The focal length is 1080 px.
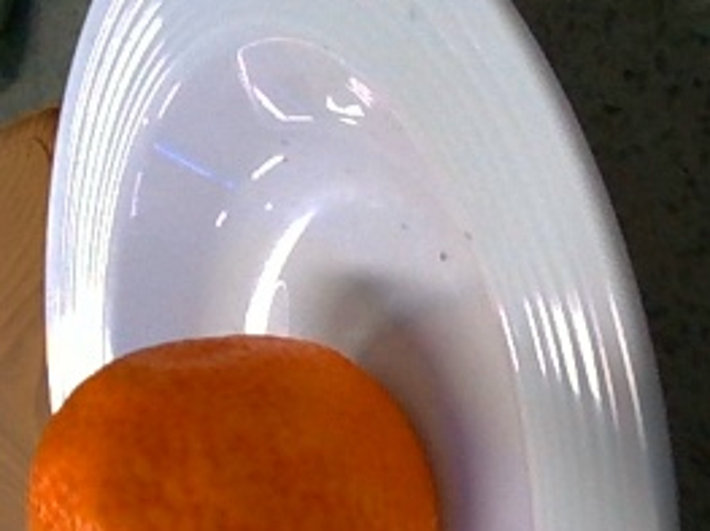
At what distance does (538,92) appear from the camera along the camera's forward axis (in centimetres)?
12.9

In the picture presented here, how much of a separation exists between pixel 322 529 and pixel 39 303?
0.24 meters

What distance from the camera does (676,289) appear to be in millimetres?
156

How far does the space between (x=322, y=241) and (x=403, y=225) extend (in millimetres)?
28

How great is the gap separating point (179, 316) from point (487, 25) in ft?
0.48

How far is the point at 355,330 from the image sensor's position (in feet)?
0.73

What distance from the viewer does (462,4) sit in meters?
0.14

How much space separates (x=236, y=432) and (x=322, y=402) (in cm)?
1.9

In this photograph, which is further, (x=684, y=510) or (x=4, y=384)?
(x=4, y=384)

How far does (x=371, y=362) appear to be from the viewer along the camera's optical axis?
219 mm

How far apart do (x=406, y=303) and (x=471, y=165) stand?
0.218 ft

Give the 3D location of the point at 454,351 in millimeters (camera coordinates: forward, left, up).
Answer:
(195, -18, -16)

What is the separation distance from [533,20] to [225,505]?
93 millimetres

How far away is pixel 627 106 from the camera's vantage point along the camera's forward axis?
6.39 inches

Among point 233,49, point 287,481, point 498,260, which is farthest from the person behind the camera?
point 233,49

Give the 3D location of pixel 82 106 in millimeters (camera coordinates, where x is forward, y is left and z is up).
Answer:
(260, 64, 37)

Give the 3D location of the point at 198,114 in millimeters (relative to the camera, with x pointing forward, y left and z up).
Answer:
(233, 33, 31)

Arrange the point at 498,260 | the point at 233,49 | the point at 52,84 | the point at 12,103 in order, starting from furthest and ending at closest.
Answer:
the point at 12,103 > the point at 52,84 > the point at 233,49 > the point at 498,260

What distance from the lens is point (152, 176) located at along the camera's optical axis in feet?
0.84

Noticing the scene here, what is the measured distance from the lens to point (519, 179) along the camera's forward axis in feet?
0.44

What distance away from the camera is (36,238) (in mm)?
377

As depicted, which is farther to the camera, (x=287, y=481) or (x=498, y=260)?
(x=287, y=481)
